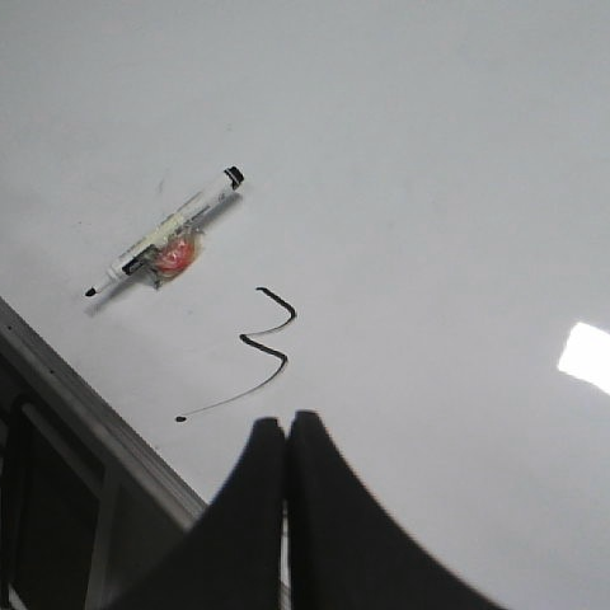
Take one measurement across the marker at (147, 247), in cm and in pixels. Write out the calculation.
True span: about 14.5 cm
Edges: (88, 296), (240, 173)
Span in the image = sqrt((240 - 88)^2 + (296 - 173)^2) = 196 px
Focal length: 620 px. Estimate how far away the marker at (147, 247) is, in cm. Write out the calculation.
Distance = focal length * true span / span in the image = 620 * 14.5 / 196 = 45.9 cm
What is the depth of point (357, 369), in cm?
36.1
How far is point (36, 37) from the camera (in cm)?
67.4
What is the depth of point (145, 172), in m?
0.511
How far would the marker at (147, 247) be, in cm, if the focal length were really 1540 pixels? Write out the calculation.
Distance = focal length * true span / span in the image = 1540 * 14.5 / 196 = 113.9 cm
